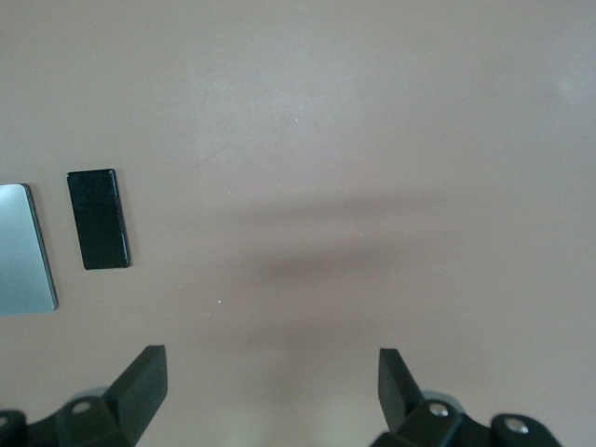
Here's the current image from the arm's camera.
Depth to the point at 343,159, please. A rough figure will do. 55 cm
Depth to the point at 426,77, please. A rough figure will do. 52 cm
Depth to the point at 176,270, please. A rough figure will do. 58 cm
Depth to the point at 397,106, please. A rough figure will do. 53 cm
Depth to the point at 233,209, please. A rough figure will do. 56 cm
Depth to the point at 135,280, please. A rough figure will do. 59 cm
